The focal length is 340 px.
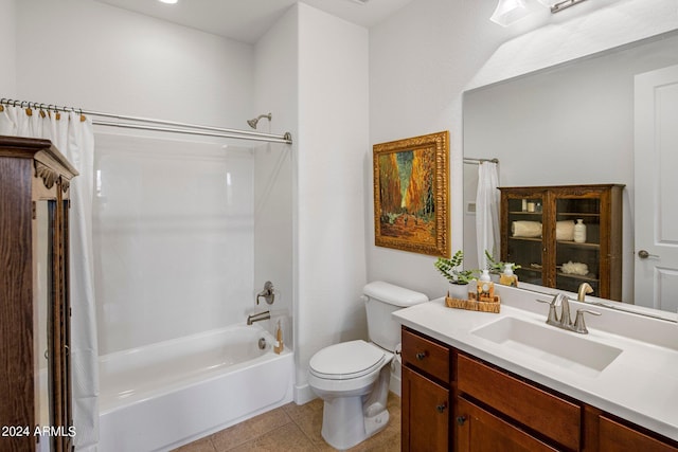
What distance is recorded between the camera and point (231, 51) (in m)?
2.82

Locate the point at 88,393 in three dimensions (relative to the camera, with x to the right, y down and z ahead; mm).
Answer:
(-1250, 835, 1673)

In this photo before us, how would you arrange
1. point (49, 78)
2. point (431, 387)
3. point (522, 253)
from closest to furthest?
point (431, 387), point (522, 253), point (49, 78)

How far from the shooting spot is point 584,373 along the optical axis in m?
1.30

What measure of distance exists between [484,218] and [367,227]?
100 centimetres

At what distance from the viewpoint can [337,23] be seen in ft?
7.99

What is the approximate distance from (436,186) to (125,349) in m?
2.48

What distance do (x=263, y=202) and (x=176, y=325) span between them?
1185 mm

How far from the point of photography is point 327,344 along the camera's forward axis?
2.48 metres

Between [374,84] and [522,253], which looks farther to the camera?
[374,84]

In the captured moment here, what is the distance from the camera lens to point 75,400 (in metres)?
1.65

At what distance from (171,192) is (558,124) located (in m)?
2.56

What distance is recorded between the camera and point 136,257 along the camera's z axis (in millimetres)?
2479

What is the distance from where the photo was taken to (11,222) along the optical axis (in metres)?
0.64

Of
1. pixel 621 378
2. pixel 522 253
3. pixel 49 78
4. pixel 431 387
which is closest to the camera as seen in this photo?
pixel 621 378

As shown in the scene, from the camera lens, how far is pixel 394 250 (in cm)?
244

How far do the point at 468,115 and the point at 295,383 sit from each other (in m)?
2.09

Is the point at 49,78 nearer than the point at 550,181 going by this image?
No

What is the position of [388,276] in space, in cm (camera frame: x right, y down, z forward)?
(37, 38, 249)

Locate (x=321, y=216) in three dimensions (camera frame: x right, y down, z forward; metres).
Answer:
(-0.13, -0.07, 2.43)

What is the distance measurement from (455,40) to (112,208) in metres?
2.53

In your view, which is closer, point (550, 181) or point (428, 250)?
point (550, 181)

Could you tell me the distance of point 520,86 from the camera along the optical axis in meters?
1.70
